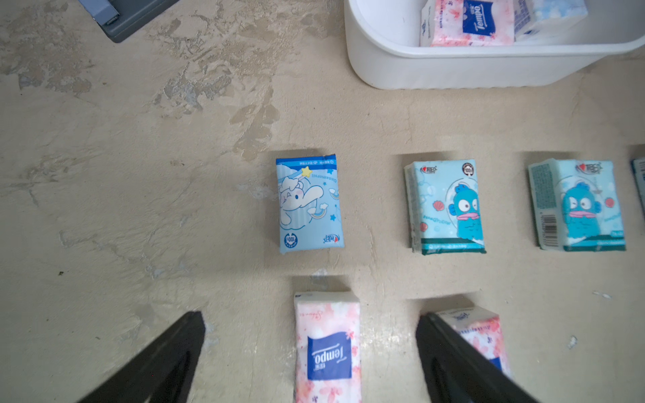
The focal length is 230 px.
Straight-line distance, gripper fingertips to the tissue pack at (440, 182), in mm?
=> The gap is 149 mm.
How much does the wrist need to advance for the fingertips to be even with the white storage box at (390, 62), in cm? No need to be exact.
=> Approximately 13 cm.
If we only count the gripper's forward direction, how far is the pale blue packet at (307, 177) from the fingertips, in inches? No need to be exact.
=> About 4 in, forward only.
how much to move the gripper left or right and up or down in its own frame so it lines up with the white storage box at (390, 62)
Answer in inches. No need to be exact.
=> The alignment correction needed for the white storage box at (390, 62) in gripper coordinates is 2 in to the right and 4 in up.
